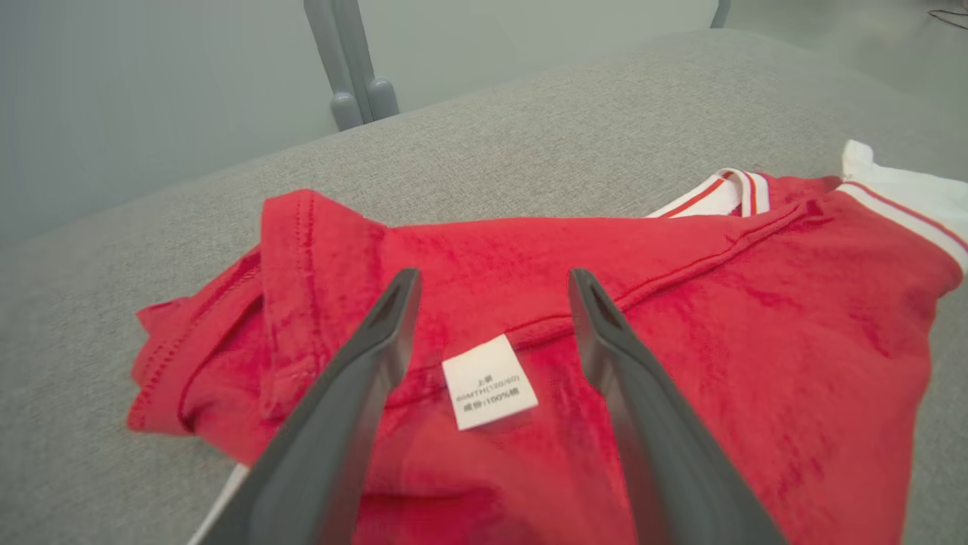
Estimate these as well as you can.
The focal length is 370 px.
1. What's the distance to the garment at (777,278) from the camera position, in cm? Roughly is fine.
I'd estimate 17cm.
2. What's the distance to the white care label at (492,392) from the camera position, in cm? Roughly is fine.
I'd estimate 12cm.
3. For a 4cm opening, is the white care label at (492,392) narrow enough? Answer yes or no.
Yes.
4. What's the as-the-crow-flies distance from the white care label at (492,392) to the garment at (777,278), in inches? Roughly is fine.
6in or so.
